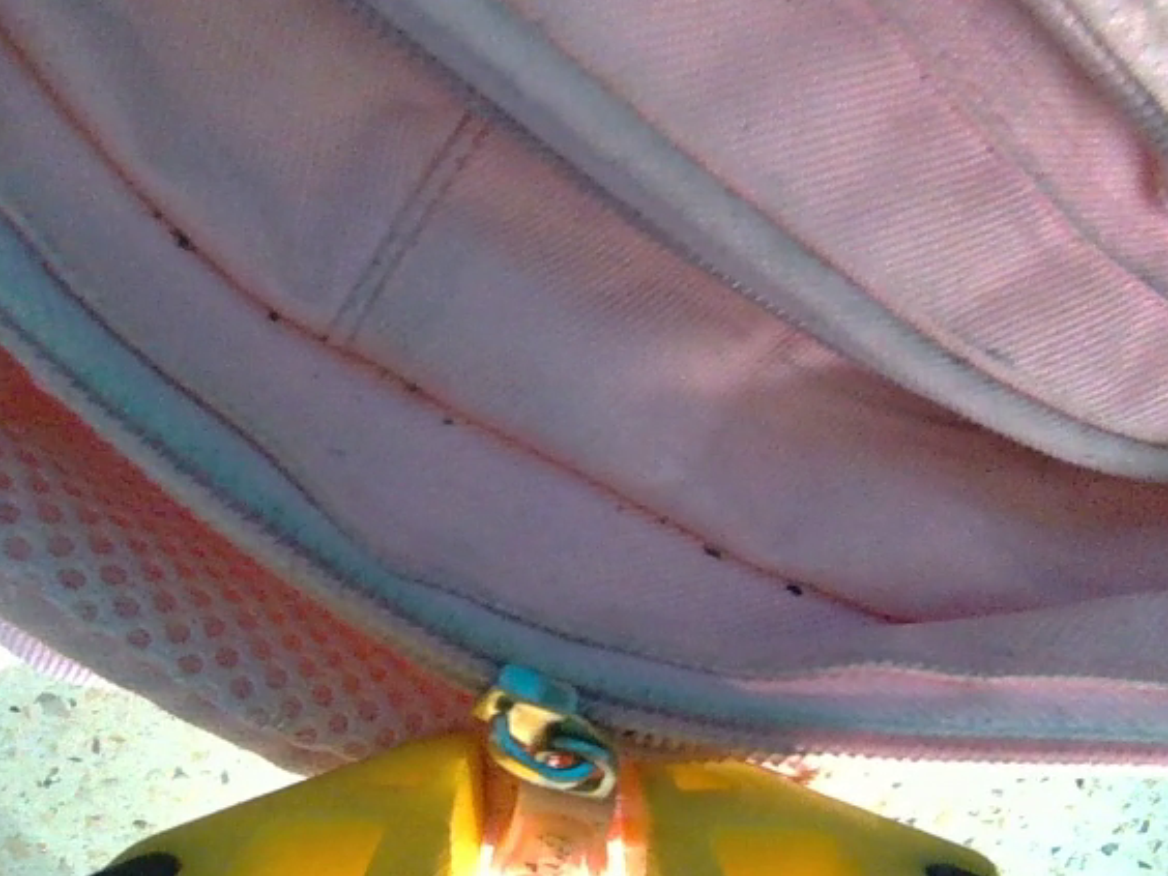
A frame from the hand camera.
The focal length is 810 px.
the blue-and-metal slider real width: 15 millimetres
